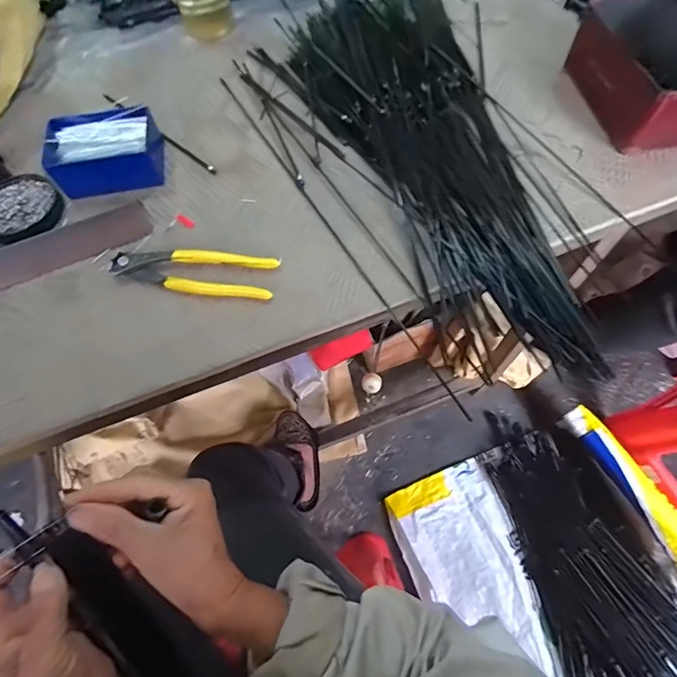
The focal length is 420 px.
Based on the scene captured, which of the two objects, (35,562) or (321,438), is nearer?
(35,562)

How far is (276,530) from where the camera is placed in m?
0.48

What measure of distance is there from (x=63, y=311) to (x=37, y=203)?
5.77 inches

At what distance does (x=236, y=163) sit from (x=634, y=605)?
3.834 ft

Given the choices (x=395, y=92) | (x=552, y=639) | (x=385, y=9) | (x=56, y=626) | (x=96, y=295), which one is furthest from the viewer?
(x=552, y=639)

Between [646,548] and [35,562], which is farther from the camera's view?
[646,548]

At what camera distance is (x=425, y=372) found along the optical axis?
3.838ft

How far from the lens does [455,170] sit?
17.58 inches

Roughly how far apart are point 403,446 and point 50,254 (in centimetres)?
92.2

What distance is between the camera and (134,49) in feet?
2.00

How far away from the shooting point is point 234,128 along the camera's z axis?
518mm

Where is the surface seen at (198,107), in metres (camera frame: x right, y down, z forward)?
(-0.178, -0.294, 0.539)

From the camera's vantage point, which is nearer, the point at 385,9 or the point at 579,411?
the point at 385,9

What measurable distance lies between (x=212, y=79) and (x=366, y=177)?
27.0 cm

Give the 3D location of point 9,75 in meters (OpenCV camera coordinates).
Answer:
(-0.419, -0.335, 0.543)

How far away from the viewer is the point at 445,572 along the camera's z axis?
3.253 feet

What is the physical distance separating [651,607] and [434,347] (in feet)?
2.41

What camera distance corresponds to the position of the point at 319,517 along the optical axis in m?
1.06

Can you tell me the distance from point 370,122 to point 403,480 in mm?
884

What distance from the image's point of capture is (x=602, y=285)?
116.9 centimetres

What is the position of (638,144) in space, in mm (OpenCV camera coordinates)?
(334, -215, 464)

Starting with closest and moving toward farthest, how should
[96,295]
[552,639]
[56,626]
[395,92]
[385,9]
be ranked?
1. [56,626]
2. [96,295]
3. [395,92]
4. [385,9]
5. [552,639]

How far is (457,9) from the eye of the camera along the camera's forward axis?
603mm
